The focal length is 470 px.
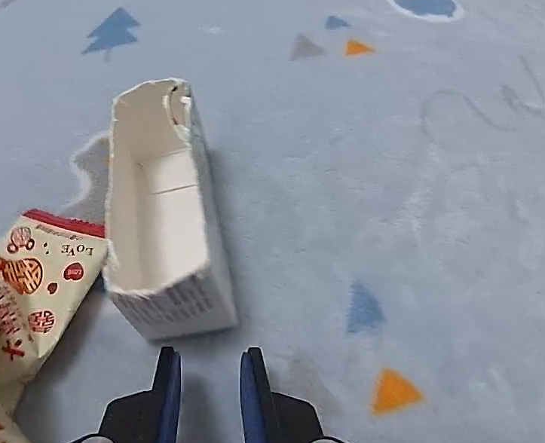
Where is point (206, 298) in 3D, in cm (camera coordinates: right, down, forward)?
(-1.7, 2.0, 11.9)

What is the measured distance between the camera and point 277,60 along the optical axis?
0.731ft

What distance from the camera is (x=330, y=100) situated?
0.203 metres

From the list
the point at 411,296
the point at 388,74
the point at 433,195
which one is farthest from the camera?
the point at 388,74

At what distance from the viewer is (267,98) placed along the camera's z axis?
0.205 m

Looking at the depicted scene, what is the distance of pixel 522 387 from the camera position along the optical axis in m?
0.125

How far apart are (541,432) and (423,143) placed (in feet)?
0.399

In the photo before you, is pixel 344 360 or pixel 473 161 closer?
pixel 344 360

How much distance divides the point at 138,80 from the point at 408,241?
0.492 ft

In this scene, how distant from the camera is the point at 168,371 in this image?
0.105 m

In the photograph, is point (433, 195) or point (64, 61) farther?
point (64, 61)

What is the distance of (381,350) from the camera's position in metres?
0.135

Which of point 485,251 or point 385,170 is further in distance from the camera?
point 385,170

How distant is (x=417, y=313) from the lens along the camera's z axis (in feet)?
0.466

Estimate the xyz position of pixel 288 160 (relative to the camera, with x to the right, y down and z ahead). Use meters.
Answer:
(0.006, -0.024, 0.182)

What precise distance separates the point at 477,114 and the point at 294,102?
87 millimetres

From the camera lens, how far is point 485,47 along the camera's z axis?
0.235m

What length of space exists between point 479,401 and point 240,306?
82 mm

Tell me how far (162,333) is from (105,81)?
0.488ft

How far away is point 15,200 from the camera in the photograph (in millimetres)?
174

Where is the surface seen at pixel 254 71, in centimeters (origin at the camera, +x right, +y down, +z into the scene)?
(-0.8, -7.4, 21.9)

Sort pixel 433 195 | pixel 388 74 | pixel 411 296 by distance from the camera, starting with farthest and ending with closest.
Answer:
pixel 388 74 → pixel 433 195 → pixel 411 296

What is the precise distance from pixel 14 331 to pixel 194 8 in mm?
219
